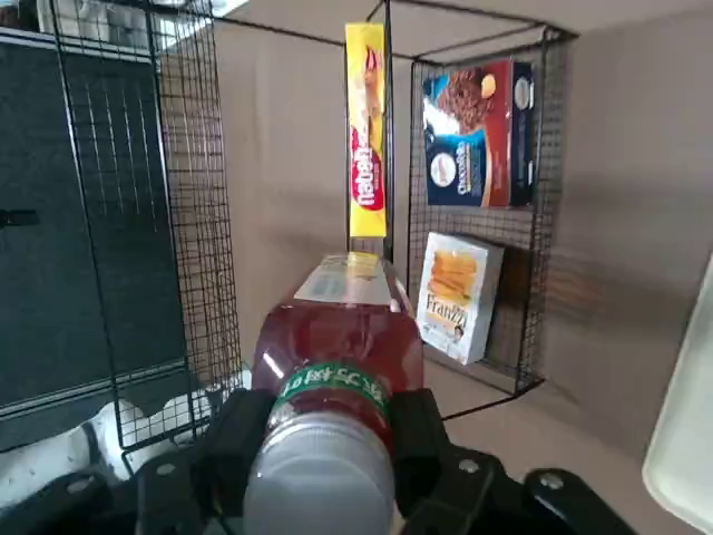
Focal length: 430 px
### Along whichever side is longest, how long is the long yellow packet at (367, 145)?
approx. 19 centimetres

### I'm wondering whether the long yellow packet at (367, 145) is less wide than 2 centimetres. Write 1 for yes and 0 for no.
0

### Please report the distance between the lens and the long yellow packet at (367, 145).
approx. 40 centimetres

